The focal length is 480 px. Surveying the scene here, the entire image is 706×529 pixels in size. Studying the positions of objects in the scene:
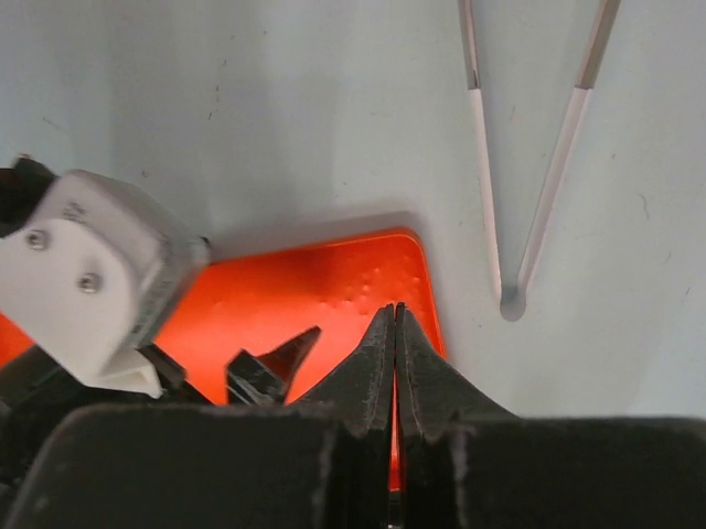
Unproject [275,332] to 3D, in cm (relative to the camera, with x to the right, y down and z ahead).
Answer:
(-5.3, 4.7, 33.6)

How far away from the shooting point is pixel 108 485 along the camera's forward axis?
3.2 centimetres

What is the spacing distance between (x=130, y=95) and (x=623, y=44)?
0.288 m

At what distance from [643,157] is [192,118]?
27.5 cm

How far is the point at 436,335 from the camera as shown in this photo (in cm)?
32.6

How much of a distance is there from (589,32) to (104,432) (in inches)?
11.97

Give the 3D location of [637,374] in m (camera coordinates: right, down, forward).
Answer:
(0.207, 0.080, 0.326)

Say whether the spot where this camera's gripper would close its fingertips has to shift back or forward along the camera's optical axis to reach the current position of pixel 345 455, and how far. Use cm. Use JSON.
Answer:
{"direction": "back", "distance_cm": 10.7}

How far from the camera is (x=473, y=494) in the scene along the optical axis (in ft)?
0.100

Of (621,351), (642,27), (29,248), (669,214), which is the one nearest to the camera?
(29,248)

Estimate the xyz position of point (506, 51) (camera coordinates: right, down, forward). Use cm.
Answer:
(8.8, -12.2, 26.3)

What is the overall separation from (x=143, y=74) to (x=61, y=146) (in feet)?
0.232

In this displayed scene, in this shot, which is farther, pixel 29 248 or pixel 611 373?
pixel 611 373

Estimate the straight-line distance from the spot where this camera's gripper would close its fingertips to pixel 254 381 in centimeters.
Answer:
6.5

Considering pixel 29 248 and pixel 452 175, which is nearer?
pixel 29 248

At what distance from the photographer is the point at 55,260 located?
13.5 cm

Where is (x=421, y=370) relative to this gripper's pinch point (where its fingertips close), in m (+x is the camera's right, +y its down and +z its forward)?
(0.000, 0.004, -0.055)

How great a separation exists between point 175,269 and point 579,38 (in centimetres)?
24.8

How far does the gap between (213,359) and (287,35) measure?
0.719 ft

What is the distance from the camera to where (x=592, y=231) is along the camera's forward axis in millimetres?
294

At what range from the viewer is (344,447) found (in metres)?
0.040

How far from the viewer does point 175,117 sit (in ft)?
0.964

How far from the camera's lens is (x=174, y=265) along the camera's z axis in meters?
0.152

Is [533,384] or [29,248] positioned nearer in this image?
[29,248]

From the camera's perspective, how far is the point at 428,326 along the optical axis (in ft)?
1.064

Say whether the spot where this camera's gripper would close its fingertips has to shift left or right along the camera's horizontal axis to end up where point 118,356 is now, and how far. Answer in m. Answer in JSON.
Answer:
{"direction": "left", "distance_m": 0.086}

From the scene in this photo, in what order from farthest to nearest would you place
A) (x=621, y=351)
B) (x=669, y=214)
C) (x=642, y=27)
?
(x=621, y=351) → (x=669, y=214) → (x=642, y=27)
